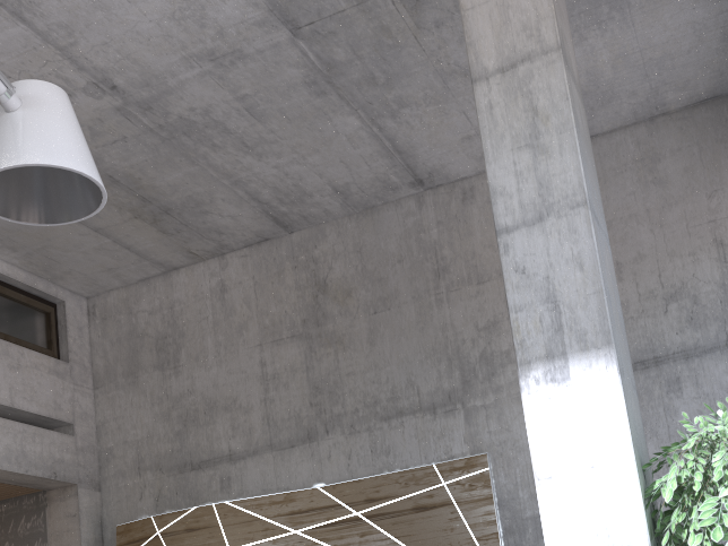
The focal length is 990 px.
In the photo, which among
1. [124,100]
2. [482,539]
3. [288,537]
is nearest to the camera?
[124,100]

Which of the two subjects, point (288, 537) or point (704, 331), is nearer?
point (704, 331)

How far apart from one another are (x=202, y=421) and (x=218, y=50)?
3477 millimetres

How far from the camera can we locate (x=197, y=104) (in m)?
7.00

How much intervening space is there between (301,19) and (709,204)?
3293mm

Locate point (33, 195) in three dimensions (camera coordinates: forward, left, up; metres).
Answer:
(3.57, 1.15, 0.26)

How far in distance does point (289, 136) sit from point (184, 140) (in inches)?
29.5

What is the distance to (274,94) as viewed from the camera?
7008mm

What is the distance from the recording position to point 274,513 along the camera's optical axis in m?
7.99

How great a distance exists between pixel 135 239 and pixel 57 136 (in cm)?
524

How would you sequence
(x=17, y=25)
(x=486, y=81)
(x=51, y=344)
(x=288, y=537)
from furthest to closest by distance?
(x=51, y=344) → (x=288, y=537) → (x=17, y=25) → (x=486, y=81)

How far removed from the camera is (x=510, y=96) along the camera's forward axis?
4.57 metres

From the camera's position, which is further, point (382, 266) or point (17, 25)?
point (382, 266)

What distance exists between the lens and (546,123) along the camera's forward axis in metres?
4.46

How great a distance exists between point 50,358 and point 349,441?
2.86 meters

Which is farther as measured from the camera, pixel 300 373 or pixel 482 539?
pixel 300 373

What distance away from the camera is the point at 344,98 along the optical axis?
7.16 metres

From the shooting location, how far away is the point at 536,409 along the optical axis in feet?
13.3

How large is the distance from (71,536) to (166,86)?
4103 millimetres

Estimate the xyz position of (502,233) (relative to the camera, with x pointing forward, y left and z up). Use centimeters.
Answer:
(438, -59, 16)

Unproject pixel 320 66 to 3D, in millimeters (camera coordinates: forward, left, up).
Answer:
(6794, 281, 1296)

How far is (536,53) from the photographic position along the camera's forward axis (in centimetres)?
458

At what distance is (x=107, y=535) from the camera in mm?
8751
